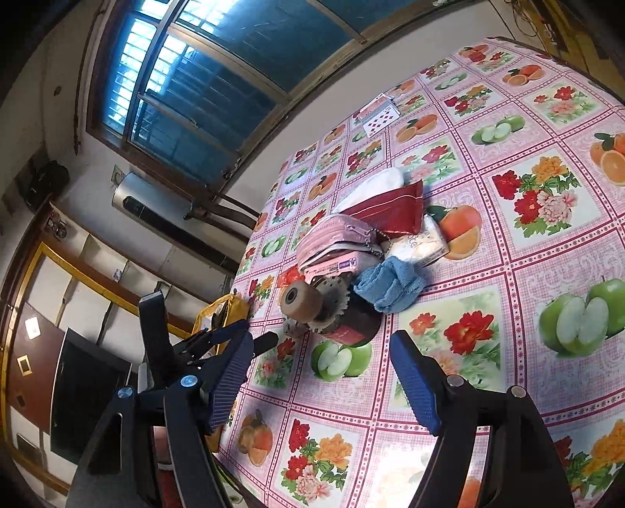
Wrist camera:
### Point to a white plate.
no white plate in this image

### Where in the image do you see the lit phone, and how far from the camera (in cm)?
no lit phone visible

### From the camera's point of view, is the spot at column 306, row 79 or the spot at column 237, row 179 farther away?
the spot at column 237, row 179

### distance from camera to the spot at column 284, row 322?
approximately 35 cm

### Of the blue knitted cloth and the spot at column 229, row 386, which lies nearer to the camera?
the spot at column 229, row 386

